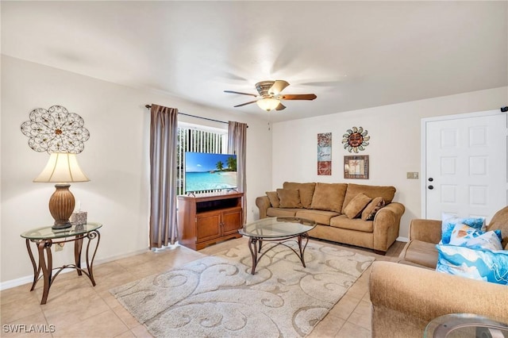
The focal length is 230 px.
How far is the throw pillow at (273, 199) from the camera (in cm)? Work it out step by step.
Endpoints: (270, 191), (277, 207)
Actual size ~ 36.6 cm
Size in the image = sqrt((277 - 270)**2 + (207 - 191)**2) = 17 px
Depth = focal length * actual size / size in the image = 230 * 36.6 / 17 = 495.2 cm
